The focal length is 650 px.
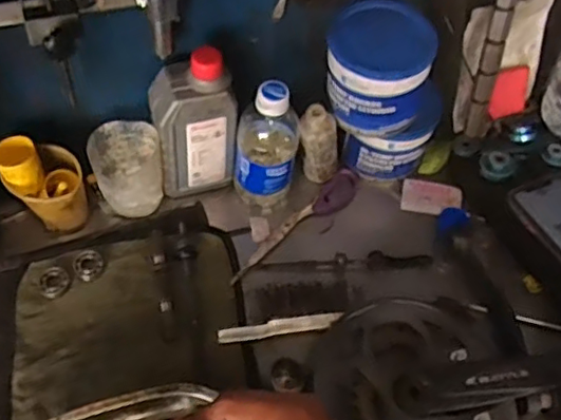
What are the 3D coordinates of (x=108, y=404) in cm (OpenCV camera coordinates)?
(-14.8, 16.8, 55.4)

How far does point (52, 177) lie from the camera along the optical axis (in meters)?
0.639

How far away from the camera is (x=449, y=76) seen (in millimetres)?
695

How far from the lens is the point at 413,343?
0.613 meters

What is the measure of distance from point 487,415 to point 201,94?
389mm

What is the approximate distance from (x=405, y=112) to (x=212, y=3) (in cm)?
22.0

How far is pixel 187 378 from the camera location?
609 millimetres

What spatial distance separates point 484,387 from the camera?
22.59 inches

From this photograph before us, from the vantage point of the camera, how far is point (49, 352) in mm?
613

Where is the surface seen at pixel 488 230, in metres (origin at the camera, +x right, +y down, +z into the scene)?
(0.228, 0.023, 0.725)

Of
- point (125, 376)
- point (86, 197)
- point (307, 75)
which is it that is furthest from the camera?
point (307, 75)

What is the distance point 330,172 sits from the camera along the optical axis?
738mm

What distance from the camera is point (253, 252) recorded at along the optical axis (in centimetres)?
70.0

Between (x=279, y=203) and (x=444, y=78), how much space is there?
0.731ft

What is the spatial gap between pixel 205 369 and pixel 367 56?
0.336 meters

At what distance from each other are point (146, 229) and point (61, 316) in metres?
0.124

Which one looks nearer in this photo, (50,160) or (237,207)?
(50,160)

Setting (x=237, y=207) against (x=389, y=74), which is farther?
(x=237, y=207)

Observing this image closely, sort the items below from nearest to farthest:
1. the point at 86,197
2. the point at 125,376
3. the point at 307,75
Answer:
the point at 125,376
the point at 86,197
the point at 307,75

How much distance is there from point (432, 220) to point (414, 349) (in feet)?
0.590

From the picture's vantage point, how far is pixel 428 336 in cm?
61.1

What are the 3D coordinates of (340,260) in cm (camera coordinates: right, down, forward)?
(6.3, 5.3, 69.0)
